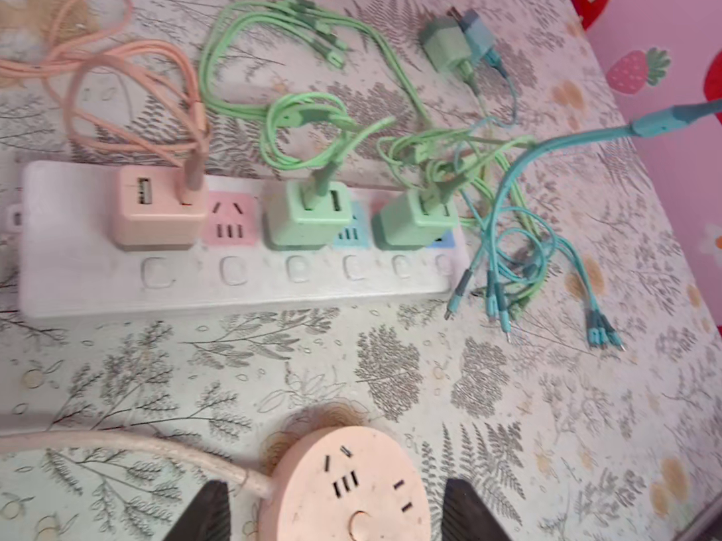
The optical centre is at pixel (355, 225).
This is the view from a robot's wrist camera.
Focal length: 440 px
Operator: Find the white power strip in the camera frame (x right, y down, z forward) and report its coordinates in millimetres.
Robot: (-128, 11, 221)
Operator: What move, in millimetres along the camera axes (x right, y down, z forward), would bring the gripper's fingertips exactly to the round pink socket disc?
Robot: (8, 94, 154)
